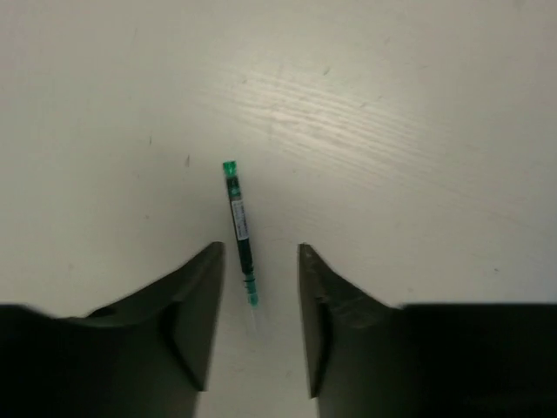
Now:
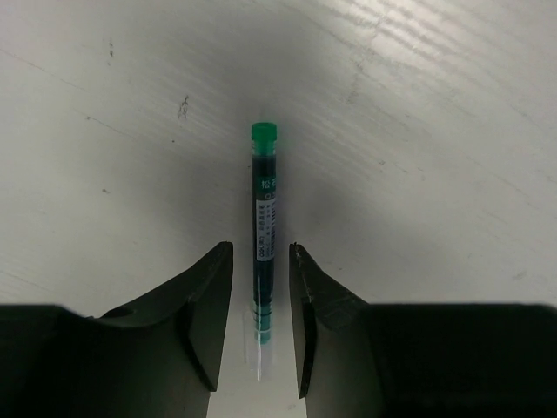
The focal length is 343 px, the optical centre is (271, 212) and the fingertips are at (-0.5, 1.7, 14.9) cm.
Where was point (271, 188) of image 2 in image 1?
[238, 193]
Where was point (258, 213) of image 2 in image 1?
[234, 209]
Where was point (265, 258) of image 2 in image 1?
[243, 237]
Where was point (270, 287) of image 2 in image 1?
[250, 260]
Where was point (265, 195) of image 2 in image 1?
[235, 197]
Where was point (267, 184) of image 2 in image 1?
[235, 191]
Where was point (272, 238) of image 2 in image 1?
[245, 224]
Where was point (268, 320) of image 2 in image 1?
[253, 286]
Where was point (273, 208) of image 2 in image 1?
[242, 205]
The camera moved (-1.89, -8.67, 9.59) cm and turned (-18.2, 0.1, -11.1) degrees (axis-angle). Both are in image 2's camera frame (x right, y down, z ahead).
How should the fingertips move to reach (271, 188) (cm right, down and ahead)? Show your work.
Same point in image 1: (238, 193)
Lens distortion: small
With the camera's turn undone = (238, 193) rotated by (18.2, -0.1, 11.1) degrees = (251, 72)
Disparity in y = 72 - 188 = -116 px
Pixels from centre = 72 - 212 = -140 px
Depth = (focal length * move down - pixels from centre * move ahead) / disparity = (343 * (-8.67) - (-140) * 9.59) / (-116) = (-2973.81 - (-1342.6)) / (-116) = -1631.21 / (-116) = 14.1 cm
Right of the camera = (x - centre x) * depth / focal length = (271 - 271) * 14.1 / 343 = 0.0 cm
Down from the camera = (y - centre y) * depth / focal length = (188 - 212) * 14.1 / 343 = -1.0 cm
From the fingertips = (right, down, depth) - fingertips = (0.0, -1.0, 14.1) - (-0.5, 1.7, 14.9) = (0.5, -2.7, -0.8) cm
Would the fingertips close on that exact spot? no
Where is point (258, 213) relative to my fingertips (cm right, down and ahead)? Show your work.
Same point in image 1: (234, 209)
Lens distortion: small
With the camera's turn undone = (234, 209) rotated by (18.2, -0.1, 11.1) degrees = (244, 89)
Disparity in y = 89 - 213 = -124 px
Pixels from centre = 89 - 212 = -123 px
Depth = (focal length * move down - pixels from centre * move ahead) / disparity = (343 * (-8.67) - (-123) * 9.59) / (-124) = (-2973.81 - (-1179.57)) / (-124) = -1794.24 / (-124) = 14.5 cm
Right of the camera = (x - centre x) * depth / focal length = (258 - 271) * 14.5 / 343 = -0.5 cm
Down from the camera = (y - centre y) * depth / focal length = (213 - 212) * 14.5 / 343 = 0.0 cm
From the fingertips = (right, down, depth) - fingertips = (-0.5, 0.0, 14.5) - (-0.5, 1.7, 14.9) = (0.0, -1.7, -0.4) cm
Would the fingertips close on that exact spot? maybe
